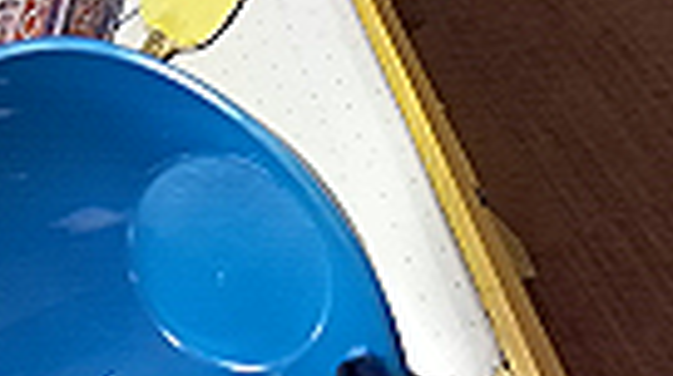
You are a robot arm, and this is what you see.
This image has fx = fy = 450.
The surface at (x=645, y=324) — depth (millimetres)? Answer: About 870 millimetres from the camera.
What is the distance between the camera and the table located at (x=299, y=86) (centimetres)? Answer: About 36.2 centimetres.
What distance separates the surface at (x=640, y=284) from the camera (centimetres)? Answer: About 88.4 centimetres.
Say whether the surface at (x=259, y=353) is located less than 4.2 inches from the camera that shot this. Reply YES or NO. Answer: NO.
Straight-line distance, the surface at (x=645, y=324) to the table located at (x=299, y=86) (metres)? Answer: 0.855 metres or so.
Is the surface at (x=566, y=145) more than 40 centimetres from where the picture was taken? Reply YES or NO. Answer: YES.
